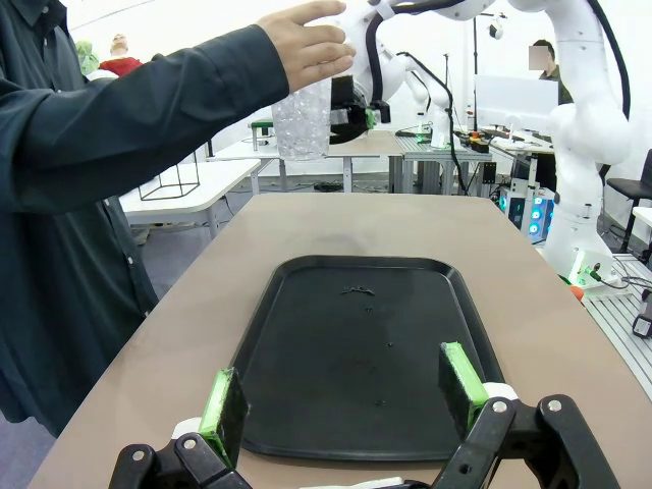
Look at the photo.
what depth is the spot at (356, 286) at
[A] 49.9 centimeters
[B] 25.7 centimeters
A
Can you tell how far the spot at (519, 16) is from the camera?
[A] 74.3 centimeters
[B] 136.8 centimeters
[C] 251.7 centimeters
C
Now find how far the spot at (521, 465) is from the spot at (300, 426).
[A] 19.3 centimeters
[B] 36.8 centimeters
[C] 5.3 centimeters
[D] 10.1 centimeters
A
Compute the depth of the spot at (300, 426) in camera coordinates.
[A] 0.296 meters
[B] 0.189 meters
A
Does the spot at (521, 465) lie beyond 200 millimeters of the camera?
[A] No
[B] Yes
B
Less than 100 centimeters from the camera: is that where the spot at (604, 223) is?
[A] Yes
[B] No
B
